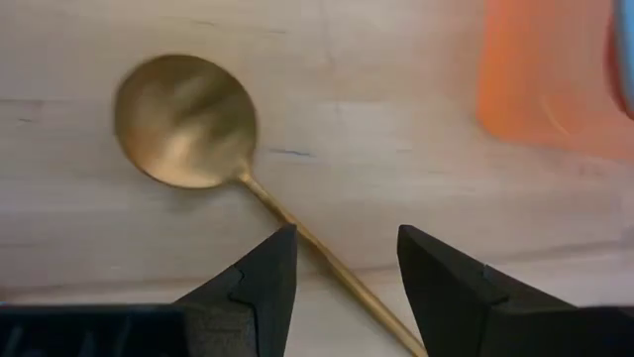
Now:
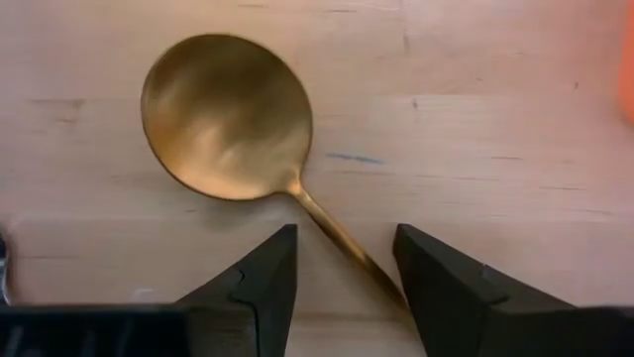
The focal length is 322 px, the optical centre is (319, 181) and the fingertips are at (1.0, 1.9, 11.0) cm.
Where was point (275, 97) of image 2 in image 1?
[228, 105]
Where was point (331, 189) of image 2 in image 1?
[274, 177]
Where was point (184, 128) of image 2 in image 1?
[151, 131]
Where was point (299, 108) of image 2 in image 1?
[247, 114]
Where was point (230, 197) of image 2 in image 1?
[191, 187]
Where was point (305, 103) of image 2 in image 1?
[251, 108]
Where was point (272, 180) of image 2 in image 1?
[226, 171]
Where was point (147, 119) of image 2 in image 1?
[117, 123]
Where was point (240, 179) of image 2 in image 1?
[199, 172]
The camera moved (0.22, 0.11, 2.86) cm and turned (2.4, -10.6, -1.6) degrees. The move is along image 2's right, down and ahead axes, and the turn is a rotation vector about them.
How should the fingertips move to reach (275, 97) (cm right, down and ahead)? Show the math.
Same point in image 1: (228, 105)
Lens distortion: small
With the camera's turn undone = (228, 105) rotated by (-2.4, 10.6, 1.6) degrees = (292, 120)
Shift in y = 120 − 97 = 23 px
Pixels from centre = 120 − 181 = -61 px
Depth = (focal length × move down − pixels from centre × move ahead) / shift = (322 × 0.11 − (-61) × 2.86) / 23 = (35.42 − (-174.46)) / 23 = 209.88 / 23 = 9.1 cm
Right of the camera = (x − centre x) × depth / focal length = (275 − 319) × 9.1 / 322 = -1.2 cm
Down from the camera = (y − centre y) × depth / focal length = (97 − 181) × 9.1 / 322 = -2.4 cm
From the fingertips = (right, down, depth) − fingertips = (-1.2, -2.4, 9.1) − (1.0, 1.9, 11.0) = (-2.2, -4.3, -1.9) cm
If I closed now, would that point be between the fingertips? no
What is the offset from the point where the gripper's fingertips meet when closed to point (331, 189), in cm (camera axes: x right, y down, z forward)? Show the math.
Same point in image 1: (274, 177)
Lens distortion: small
With the camera's turn undone = (274, 177) rotated by (-2.4, 10.6, 1.6) degrees = (334, 190)
Shift in x = 334 − 331 = 3 px, too small to triangulate
Depth by eye ≈ 10.8 cm
Right of the camera = (x − centre x) × depth / focal length = (331 − 319) × 10.8 / 322 = 0.4 cm
Down from the camera = (y − centre y) × depth / focal length = (189 − 181) × 10.8 / 322 = 0.3 cm
From the fingertips = (right, down, depth) − fingertips = (0.4, 0.3, 10.8) − (1.0, 1.9, 11.0) = (-0.6, -1.6, -0.2) cm
If I closed now, would that point be between the fingertips? maybe
